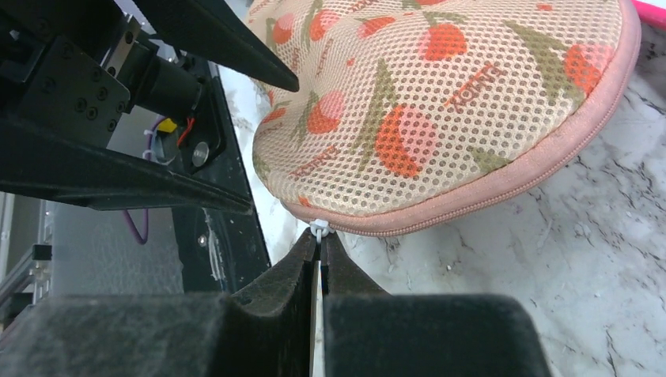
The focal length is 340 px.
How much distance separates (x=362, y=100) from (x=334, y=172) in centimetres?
3.3

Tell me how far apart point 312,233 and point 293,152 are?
4.1 centimetres

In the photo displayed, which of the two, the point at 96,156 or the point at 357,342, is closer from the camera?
the point at 357,342

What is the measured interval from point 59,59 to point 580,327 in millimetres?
260

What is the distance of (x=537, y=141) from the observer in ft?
0.35

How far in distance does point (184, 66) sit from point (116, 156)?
0.35m

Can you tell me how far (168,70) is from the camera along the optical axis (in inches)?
15.06

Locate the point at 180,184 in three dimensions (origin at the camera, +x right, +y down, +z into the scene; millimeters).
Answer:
(-59, -2, 133)

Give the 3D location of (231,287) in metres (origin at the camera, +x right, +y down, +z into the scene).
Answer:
(-0.097, 0.095, 0.327)

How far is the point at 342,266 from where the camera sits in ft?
0.32

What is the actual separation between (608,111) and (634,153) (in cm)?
8.9

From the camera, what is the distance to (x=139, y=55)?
346mm

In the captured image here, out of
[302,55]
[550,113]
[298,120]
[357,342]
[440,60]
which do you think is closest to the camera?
[357,342]

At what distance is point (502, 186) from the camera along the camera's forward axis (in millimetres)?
109

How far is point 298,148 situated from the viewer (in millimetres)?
154

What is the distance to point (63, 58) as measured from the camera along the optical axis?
129 mm

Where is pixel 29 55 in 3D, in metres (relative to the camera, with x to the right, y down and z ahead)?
(-0.107, -0.047, 0.121)

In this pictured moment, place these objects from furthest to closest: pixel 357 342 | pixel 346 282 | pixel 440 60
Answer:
pixel 440 60
pixel 346 282
pixel 357 342

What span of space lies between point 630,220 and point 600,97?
0.314 feet

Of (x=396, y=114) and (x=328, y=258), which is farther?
(x=396, y=114)

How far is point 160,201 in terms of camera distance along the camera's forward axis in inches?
5.95

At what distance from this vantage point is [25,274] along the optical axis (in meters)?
0.64

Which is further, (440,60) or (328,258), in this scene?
(440,60)
